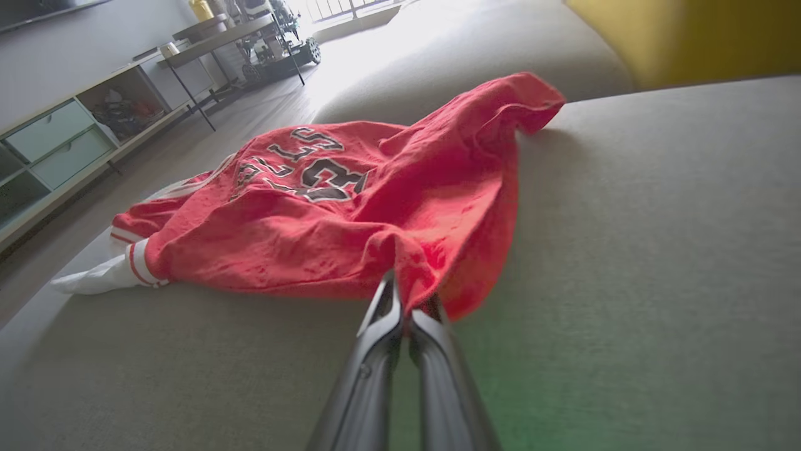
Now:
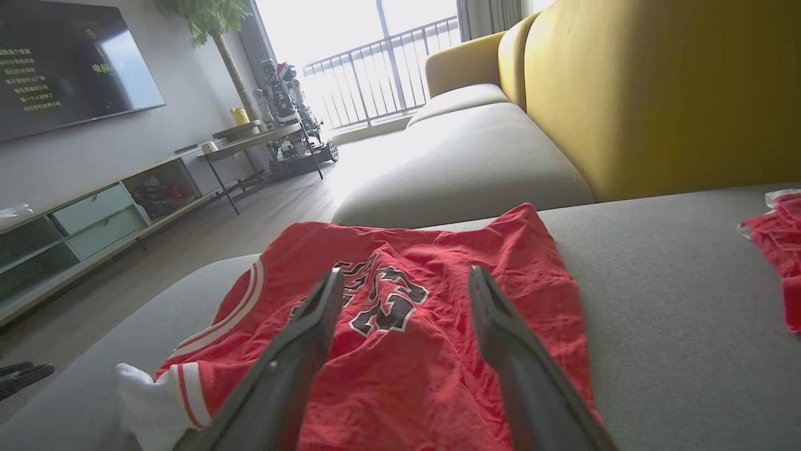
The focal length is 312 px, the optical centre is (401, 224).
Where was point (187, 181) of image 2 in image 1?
[151, 94]
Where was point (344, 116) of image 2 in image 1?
[325, 6]
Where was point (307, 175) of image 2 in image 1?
[286, 80]
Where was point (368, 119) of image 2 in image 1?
[353, 9]
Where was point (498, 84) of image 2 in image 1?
out of view
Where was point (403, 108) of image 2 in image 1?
out of view
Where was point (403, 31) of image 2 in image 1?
out of view
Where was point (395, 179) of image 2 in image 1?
[386, 71]
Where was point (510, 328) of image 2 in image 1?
on the gripper
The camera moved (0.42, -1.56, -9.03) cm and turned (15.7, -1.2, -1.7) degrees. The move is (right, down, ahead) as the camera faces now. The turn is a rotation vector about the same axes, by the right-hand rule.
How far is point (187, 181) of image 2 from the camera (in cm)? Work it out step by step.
Same point in image 1: (151, 94)
Lens distortion: too large to triangulate
Depth by eye ≈ 223.5 cm
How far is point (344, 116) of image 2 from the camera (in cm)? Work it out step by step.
Same point in image 1: (325, 6)
Lens distortion: small
With the camera's turn undone = (325, 6) rotated by (-15.7, 1.2, 1.7) degrees = (346, 114)
Parallax in x = 346 - 344 = 2 px, too small to triangulate
Depth by eye ≈ 364.9 cm
